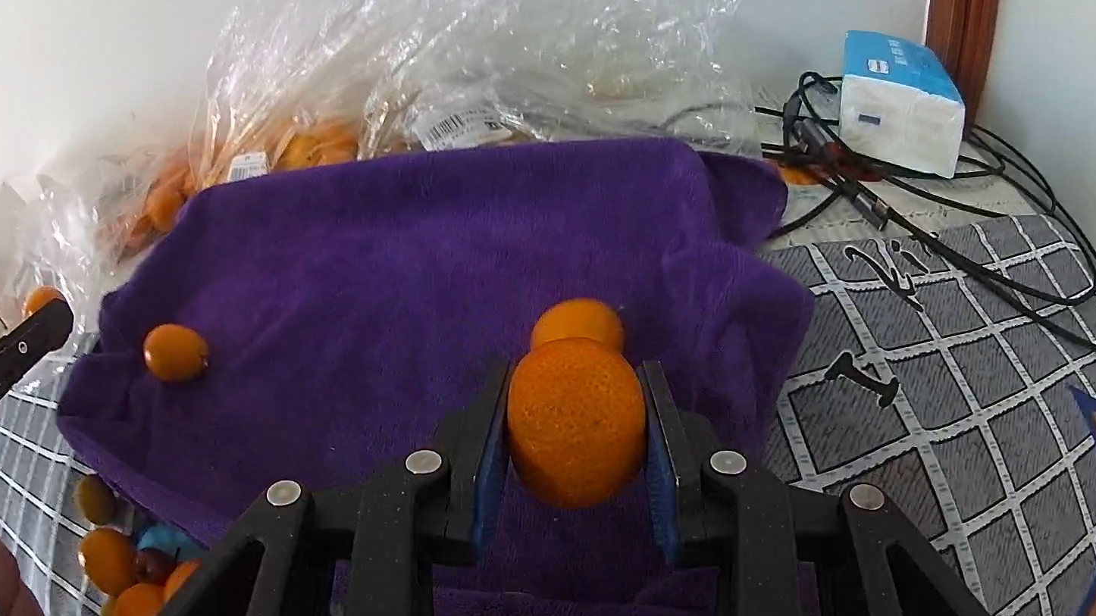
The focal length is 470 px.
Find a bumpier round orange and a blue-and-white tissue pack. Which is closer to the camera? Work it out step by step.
Bumpier round orange: at (576, 433), depth ≈ 9.1 cm
Blue-and-white tissue pack: at (904, 103), depth ≈ 22.5 cm
Comparison: 9.1 < 22.5
Closer to the camera: bumpier round orange
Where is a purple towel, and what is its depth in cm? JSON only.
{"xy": [385, 270], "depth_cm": 22.0}
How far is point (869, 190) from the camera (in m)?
0.221
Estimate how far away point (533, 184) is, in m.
0.232
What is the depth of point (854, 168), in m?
0.249
